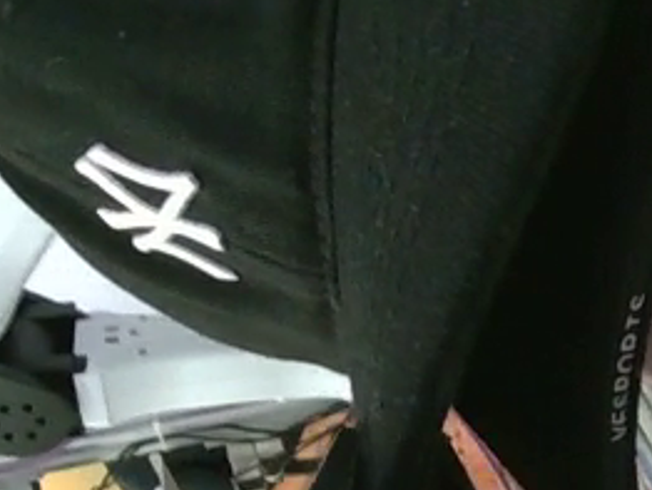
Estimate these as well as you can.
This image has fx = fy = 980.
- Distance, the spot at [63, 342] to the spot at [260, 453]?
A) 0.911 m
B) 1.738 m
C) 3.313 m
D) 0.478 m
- D) 0.478 m
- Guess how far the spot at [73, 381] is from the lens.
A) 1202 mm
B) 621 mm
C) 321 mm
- B) 621 mm
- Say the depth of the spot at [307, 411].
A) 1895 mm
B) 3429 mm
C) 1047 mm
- C) 1047 mm
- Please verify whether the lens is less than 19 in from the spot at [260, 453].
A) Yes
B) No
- B) No
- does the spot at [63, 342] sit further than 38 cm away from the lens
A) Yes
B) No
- A) Yes
